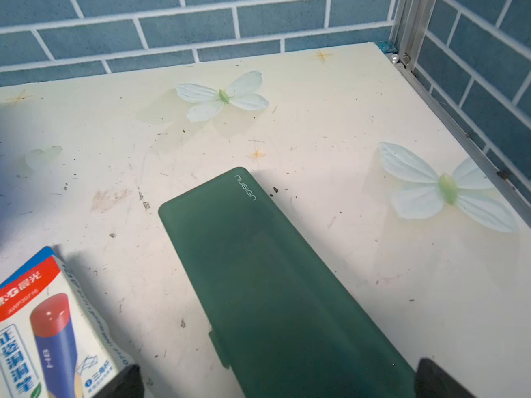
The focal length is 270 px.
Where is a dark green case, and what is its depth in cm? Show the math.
Pixel: (325, 378)
Edge pixels: (225, 366), (349, 295)
Apparent size = sqrt((349 - 225)^2 + (366 - 295)^2) = 143 px
True size ≈ 7.5 cm
Depth = focal length * true size / apparent size = 270 * 7.5 / 143 = 14.2 cm
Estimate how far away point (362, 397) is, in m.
0.12
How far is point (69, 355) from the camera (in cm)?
14.4
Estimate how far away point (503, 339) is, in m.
0.15
